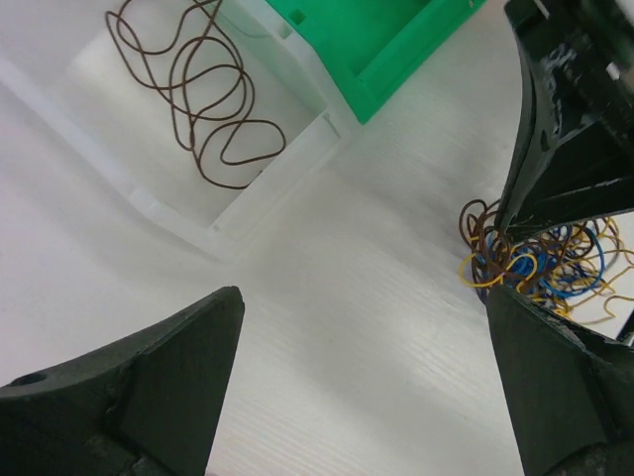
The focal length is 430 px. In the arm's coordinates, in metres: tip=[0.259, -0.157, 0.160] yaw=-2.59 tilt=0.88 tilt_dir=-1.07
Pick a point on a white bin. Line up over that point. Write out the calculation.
White bin: at (40, 40)
Going straight down, the gripper lands at: (352, 266)
Offset right in the image ≈ -0.204 m
Offset up in the image ≈ 0.149 m
Image right, in the arm's axes = (cos(yaw), sin(yaw)) = (cos(-2.59), sin(-2.59)) = (-0.852, -0.524)
Image up, in the arm's axes = (-sin(yaw), cos(yaw)) = (0.524, -0.852)
Move = offset right * image right + offset up * image up = -0.204 * (-0.852, -0.524) + 0.149 * (0.524, -0.852) = (0.252, -0.020) m
Target = tip + move = (0.259, -0.157) + (0.252, -0.020) = (0.511, -0.177) m
Length of the move = sqrt(0.252^2 + (-0.020)^2) = 0.253 m
Lined up before moving (within 0.02 m)? 0.253 >= 0.02, so no
